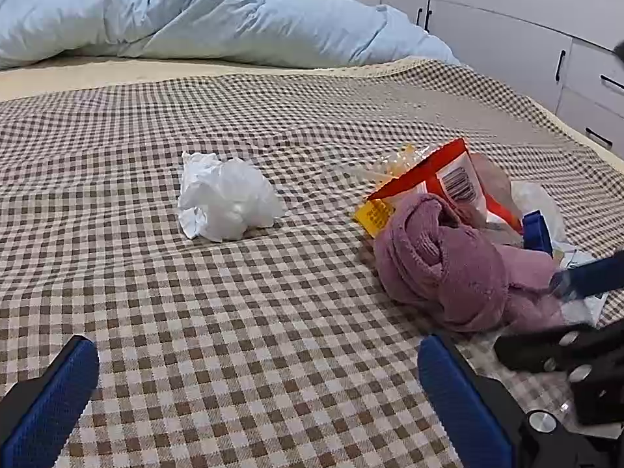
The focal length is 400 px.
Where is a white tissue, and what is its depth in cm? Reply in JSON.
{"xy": [223, 198], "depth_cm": 28.6}
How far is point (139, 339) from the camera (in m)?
0.19
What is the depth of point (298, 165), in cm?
41.9
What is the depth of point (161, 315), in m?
0.21
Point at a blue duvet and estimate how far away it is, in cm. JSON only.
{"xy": [205, 13], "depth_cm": 79.9}
